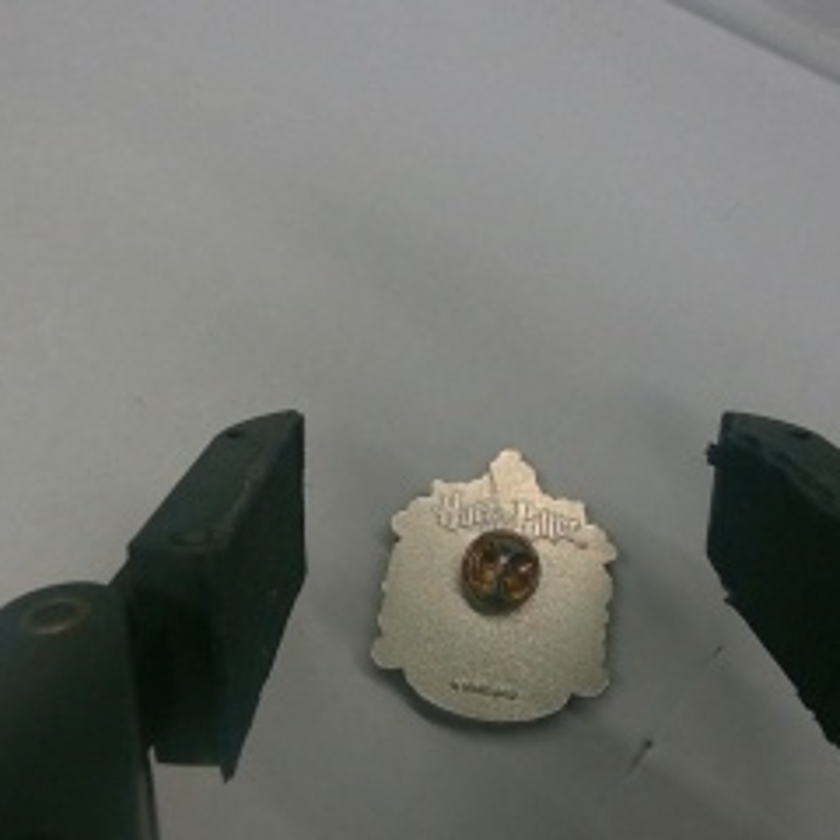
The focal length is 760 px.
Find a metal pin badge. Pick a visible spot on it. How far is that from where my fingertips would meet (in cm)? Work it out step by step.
Where the fingertips would meet: at (499, 477), depth: about 11.2 cm
Metal pin badge: at (495, 617), depth: about 11.4 cm
Ahead = object depth - fingertip depth = 11.4 - 11.2 = 0.2 cm
Right of the fingertips: about 0.0 cm
Down from the fingertips: about 2.1 cm
Distance = sqrt(ahead^2 + right^2 + down^2) = sqrt(0.2^2 + 0.0^2 + 2.1^2) = 2.1 cm
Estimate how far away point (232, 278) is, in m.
0.137
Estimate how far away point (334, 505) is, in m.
0.122
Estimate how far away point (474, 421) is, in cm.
12.7
